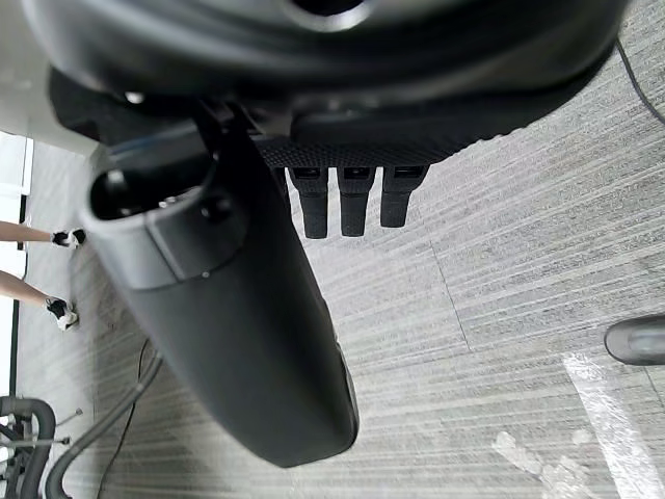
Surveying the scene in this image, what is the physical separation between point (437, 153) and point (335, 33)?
0.044m

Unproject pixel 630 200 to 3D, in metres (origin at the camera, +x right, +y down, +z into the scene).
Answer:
(0.470, -0.084, 0.492)

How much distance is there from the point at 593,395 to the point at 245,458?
3.038 feet

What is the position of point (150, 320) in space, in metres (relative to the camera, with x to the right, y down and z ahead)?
(-0.036, 0.013, 0.060)

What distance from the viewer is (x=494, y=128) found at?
0.061m

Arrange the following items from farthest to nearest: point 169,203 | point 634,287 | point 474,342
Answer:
point 474,342, point 634,287, point 169,203

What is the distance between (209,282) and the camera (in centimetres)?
5.6

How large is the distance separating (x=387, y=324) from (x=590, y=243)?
416mm

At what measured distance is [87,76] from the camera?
46mm

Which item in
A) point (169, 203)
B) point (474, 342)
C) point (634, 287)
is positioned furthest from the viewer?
point (474, 342)

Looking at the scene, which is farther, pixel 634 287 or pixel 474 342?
pixel 474 342

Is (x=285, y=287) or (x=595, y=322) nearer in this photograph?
(x=285, y=287)

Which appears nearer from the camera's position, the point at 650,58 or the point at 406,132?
the point at 406,132

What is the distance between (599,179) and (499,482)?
562 millimetres

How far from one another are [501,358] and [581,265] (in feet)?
0.697

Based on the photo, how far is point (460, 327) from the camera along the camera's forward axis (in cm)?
63.0

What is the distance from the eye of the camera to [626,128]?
0.504 metres

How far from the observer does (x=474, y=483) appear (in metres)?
0.584

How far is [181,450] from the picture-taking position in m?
1.165

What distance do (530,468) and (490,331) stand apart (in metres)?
0.237

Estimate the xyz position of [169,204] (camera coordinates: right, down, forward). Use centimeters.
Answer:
(-2.7, -0.8, 5.1)

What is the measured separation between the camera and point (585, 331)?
0.510 m

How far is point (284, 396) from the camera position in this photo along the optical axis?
7.4cm
